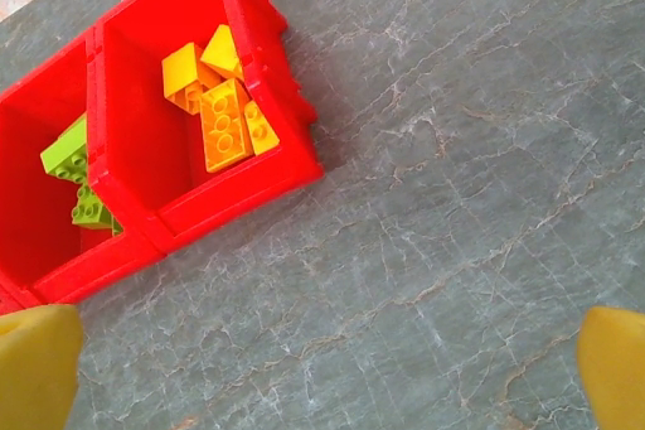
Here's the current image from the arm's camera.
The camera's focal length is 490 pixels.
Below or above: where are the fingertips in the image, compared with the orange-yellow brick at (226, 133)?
below
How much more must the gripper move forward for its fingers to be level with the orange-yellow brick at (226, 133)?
237 mm
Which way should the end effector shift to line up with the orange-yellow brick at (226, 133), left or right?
left
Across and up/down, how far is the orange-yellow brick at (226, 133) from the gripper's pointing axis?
71 mm left, 67 mm down
